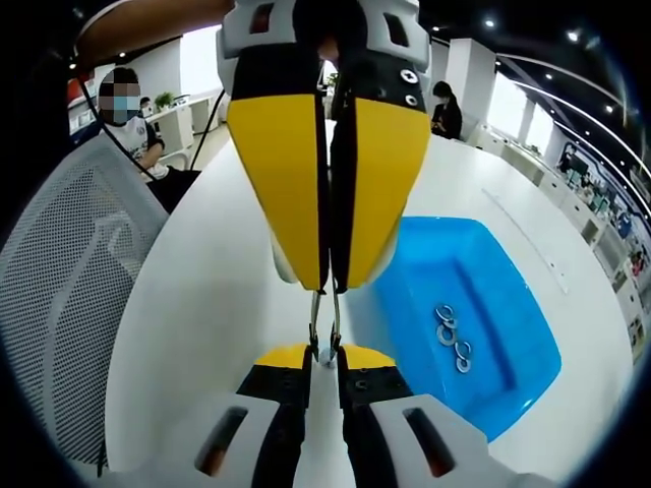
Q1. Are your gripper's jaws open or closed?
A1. Closed, or nearly so.

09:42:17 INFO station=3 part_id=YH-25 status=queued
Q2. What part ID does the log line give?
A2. The part ID in the log line is YH-25.

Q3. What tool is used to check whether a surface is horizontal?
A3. A spirit level.

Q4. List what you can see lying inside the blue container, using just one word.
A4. Rings

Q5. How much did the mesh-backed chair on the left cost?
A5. I can't tell from the photo.

Q6. Could you estimate how far the blue tray seen at (488, 264) is from the camera? (Unit: mm)
A6. It's 161 mm away.

